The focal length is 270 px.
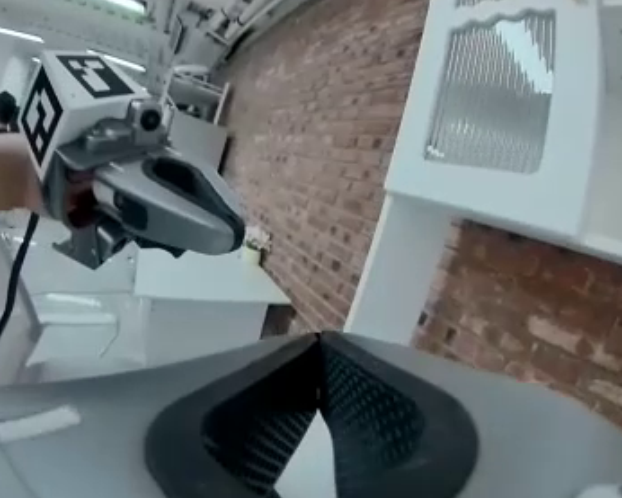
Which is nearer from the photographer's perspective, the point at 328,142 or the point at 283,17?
the point at 328,142

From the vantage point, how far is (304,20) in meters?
1.423

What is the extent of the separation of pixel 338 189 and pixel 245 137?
4.216 ft

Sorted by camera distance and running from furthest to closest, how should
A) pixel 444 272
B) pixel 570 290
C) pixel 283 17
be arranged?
pixel 283 17 > pixel 444 272 > pixel 570 290

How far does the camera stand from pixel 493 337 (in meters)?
0.548

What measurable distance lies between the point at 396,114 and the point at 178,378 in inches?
36.90

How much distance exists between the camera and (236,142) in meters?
2.118

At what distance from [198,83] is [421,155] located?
2.722 meters

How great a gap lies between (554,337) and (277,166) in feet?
4.557

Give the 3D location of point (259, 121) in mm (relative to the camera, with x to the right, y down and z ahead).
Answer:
(-370, -886, 1767)

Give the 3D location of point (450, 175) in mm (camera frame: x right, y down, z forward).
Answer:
(198, -100, 348)

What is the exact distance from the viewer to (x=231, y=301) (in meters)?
1.022

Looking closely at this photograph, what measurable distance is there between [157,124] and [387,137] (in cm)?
79.5

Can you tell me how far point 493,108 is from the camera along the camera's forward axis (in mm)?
302

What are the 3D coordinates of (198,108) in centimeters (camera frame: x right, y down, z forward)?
(-134.0, -159.6, 280.9)

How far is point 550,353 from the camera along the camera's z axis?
1.449 feet

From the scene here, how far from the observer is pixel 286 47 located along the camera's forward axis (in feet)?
5.209

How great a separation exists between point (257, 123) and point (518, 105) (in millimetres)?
1809

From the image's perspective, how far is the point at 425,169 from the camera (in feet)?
1.260

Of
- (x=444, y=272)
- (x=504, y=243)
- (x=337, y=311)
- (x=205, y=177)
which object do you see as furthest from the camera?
(x=337, y=311)

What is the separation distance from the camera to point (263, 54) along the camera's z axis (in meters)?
1.955

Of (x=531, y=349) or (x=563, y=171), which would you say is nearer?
(x=563, y=171)

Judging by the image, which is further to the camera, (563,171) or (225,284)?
(225,284)
